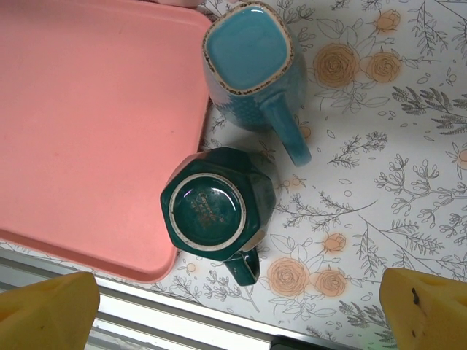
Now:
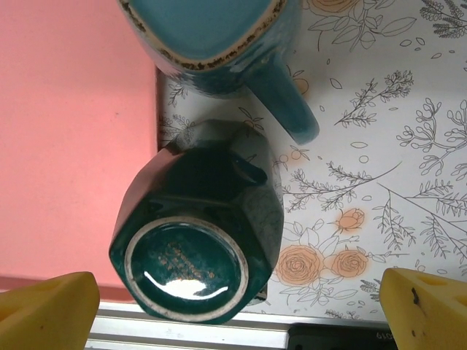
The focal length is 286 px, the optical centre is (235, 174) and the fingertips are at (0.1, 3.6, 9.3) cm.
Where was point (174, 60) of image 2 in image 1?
[226, 88]
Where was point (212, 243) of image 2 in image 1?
[227, 196]
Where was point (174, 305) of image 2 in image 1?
[194, 238]
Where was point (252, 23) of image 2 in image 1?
[270, 75]
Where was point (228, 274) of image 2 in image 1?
[232, 220]
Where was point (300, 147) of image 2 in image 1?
[299, 176]
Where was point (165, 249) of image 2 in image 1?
[196, 196]
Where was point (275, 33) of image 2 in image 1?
[283, 83]
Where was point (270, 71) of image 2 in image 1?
[278, 105]
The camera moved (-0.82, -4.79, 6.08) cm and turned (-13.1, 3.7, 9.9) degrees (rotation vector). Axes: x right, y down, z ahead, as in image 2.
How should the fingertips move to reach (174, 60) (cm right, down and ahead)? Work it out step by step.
In image 1: (226, 88)
Lens distortion: small
With the camera's turn undone = (226, 88) rotated by (13.1, -3.7, -9.9) degrees = (183, 14)
Parallax in y = 14 - 60 = -46 px
Pixels from centre = 14 - 174 = -160 px
Depth = (focal length * move down - pixels from centre * move ahead) / parallax = (286 * (-4.79) - (-160) * 6.08) / (-46) = (-1369.94 - (-972.8)) / (-46) = -397.14 / (-46) = 8.6 cm
Right of the camera = (x - centre x) * depth / focal length = (174 - 235) * 8.6 / 286 = -1.8 cm
Down from the camera = (y - centre y) * depth / focal length = (60 - 174) * 8.6 / 286 = -3.4 cm
Offset = (right, down, depth) - fingertips = (-1.8, -3.4, 8.6) - (0.1, 3.6, 9.3) = (-1.9, -7.0, -0.7) cm
Would the fingertips close on that exact spot? no
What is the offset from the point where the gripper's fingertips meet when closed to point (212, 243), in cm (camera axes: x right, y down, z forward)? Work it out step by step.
In image 1: (227, 196)
Lens distortion: small
With the camera's turn undone = (227, 196) rotated by (13.1, -3.7, -9.9) degrees = (207, 133)
Parallax in y = 133 - 243 = -110 px
Pixels from centre = 133 - 174 = -41 px
Depth = (focal length * move down - pixels from centre * move ahead) / parallax = (286 * (-4.79) - (-41) * 6.08) / (-110) = (-1369.94 - (-249.28)) / (-110) = -1120.66 / (-110) = 10.2 cm
Right of the camera = (x - centre x) * depth / focal length = (212 - 235) * 10.2 / 286 = -0.8 cm
Down from the camera = (y - centre y) * depth / focal length = (243 - 174) * 10.2 / 286 = 2.5 cm
Offset = (right, down, depth) - fingertips = (-0.8, 2.5, 10.2) - (0.1, 3.6, 9.3) = (-0.9, -1.1, 0.9) cm
Would the fingertips close on that exact spot? maybe
